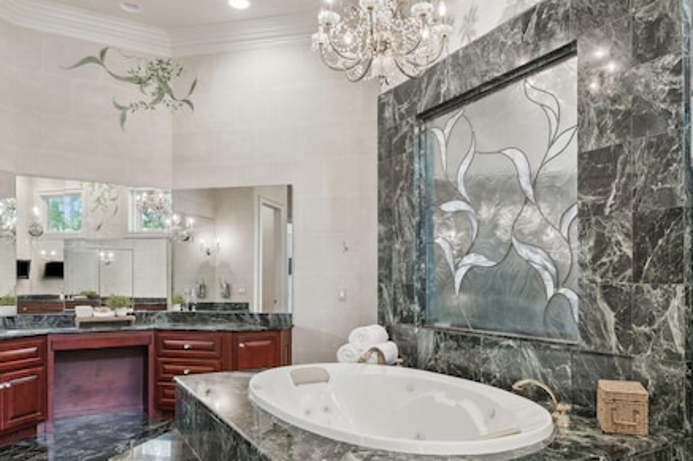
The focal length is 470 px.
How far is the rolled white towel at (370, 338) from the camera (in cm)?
317.2
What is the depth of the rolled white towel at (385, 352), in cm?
308.8
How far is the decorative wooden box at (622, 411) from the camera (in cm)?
173.5
